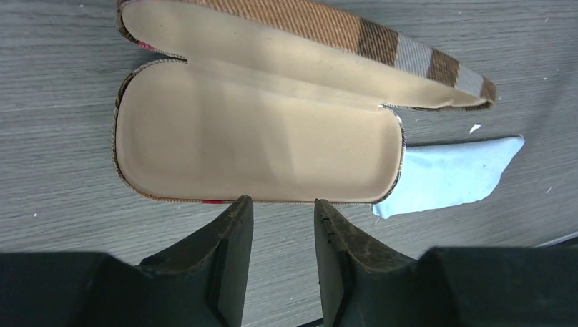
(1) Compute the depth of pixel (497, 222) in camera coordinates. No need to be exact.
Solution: About 34 centimetres
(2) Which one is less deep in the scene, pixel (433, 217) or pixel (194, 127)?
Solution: Pixel (194, 127)
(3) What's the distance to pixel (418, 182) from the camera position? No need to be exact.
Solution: About 25 centimetres
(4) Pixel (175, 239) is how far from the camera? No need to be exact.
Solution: About 19 centimetres
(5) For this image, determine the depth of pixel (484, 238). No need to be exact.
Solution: About 34 centimetres
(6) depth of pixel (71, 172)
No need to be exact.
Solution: About 15 centimetres
